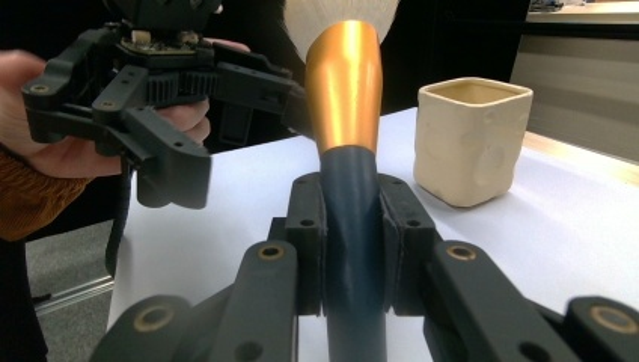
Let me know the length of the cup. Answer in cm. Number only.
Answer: 13.6
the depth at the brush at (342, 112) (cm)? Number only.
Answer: 8.9
